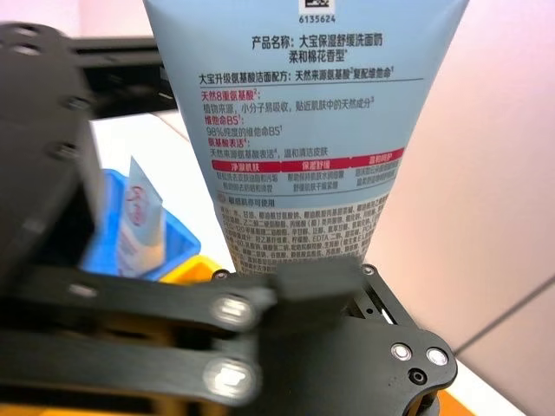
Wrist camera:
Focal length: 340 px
3D dist pixel 303,212 to pixel 303,369	0.05 m
estimated 3D distance, pixel 466,361 to pixel 515,199	0.25 m
closest to lens, pixel 292,40 or pixel 303,212	pixel 292,40
sensor-to-pixel 195,202 distance	0.54 m
straight-line distance pixel 466,357 to pixel 292,40	0.54 m
